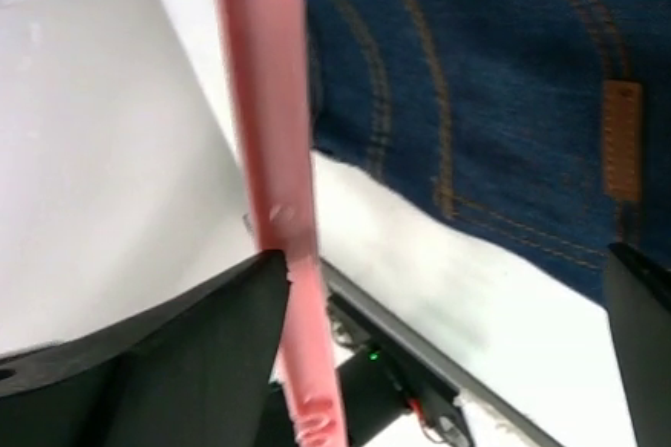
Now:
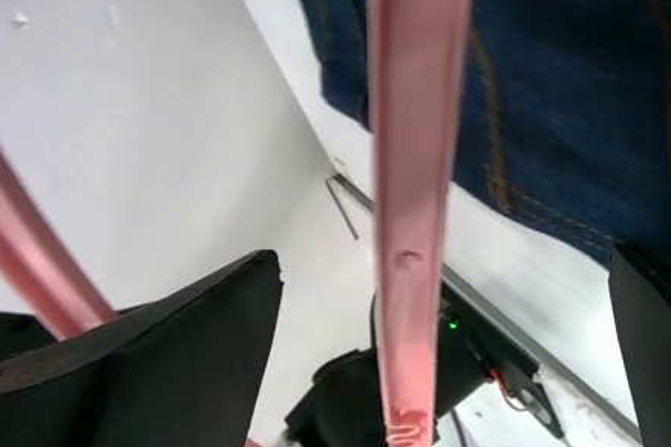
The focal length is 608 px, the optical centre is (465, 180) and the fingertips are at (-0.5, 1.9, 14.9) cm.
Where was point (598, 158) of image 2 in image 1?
[540, 161]
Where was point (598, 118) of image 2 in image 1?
[542, 126]
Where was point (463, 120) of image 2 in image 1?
[415, 138]
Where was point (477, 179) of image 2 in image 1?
[423, 192]
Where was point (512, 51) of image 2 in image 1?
[468, 73]
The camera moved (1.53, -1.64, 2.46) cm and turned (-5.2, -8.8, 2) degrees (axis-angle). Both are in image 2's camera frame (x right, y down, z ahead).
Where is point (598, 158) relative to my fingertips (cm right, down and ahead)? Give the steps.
Match in image 1: (540, 161)
Lens distortion: small
Corrected for the turn = (540, 161) rotated by (5.2, 8.8, -2) degrees = (637, 99)
Disparity in y = 99 − 158 = -59 px
Pixels from centre = 99 − 180 = -81 px
Depth = (focal length × move down − pixels from centre × move ahead) ÷ disparity = (608 × (-1.64) − (-81) × 2.46) ÷ (-59) = (-997.12 − (-199.26)) ÷ (-59) = -797.86 ÷ (-59) = 13.5 cm
Right of the camera = (x − centre x) × depth ÷ focal length = (598 − 465) × 13.5 ÷ 608 = 3.0 cm
Down from the camera = (y − centre y) × depth ÷ focal length = (158 − 180) × 13.5 ÷ 608 = -0.5 cm
From the fingertips = (right, down, depth) − fingertips = (3.0, -0.5, 13.5) − (-0.5, 1.9, 14.9) = (3.5, -2.4, -1.4) cm
Is that point where the fingertips would close? no
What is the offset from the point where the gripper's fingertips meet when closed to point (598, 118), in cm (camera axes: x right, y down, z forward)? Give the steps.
Match in image 1: (542, 126)
Lens distortion: small
Corrected for the turn = (542, 126) rotated by (5.2, 8.8, -2) degrees = (638, 63)
Disparity in y = 63 − 118 = -55 px
Pixels from centre = 63 − 180 = -117 px
Depth = (focal length × move down − pixels from centre × move ahead) ÷ disparity = (608 × (-1.64) − (-117) × 2.46) ÷ (-55) = (-997.12 − (-287.82)) ÷ (-55) = -709.3 ÷ (-55) = 12.9 cm
Right of the camera = (x − centre x) × depth ÷ focal length = (598 − 465) × 12.9 ÷ 608 = 2.8 cm
Down from the camera = (y − centre y) × depth ÷ focal length = (118 − 180) × 12.9 ÷ 608 = -1.3 cm
From the fingertips = (right, down, depth) − fingertips = (2.8, -1.3, 12.9) − (-0.5, 1.9, 14.9) = (3.3, -3.2, -2.0) cm
Is that point where the fingertips would close? no
